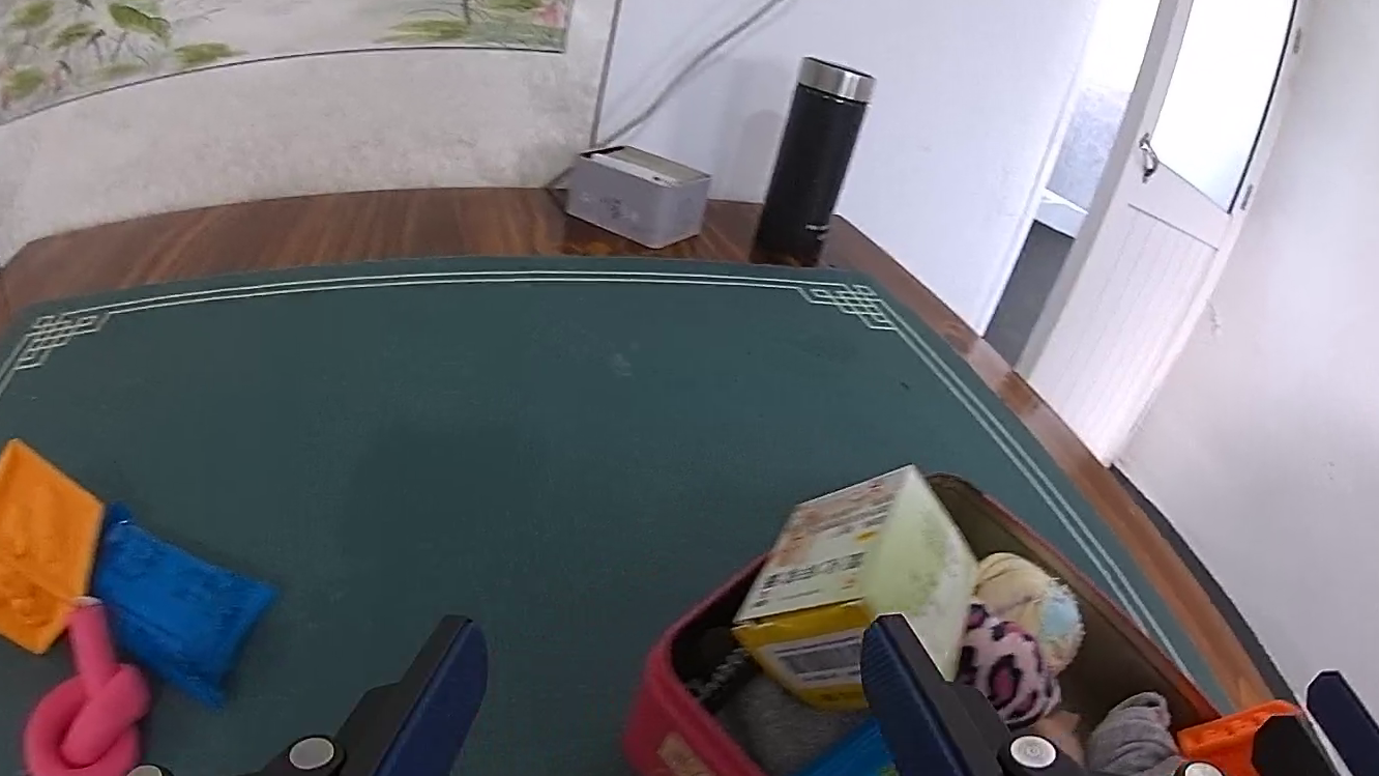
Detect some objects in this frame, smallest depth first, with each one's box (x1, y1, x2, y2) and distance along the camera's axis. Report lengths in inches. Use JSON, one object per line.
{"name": "yellow and white box", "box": [733, 466, 977, 709], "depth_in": 6.1}
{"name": "blue packet", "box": [90, 504, 275, 708], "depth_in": 6.8}
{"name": "black thermos bottle", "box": [755, 58, 875, 265], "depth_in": 19.3}
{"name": "gray box", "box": [566, 146, 710, 249], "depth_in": 20.0}

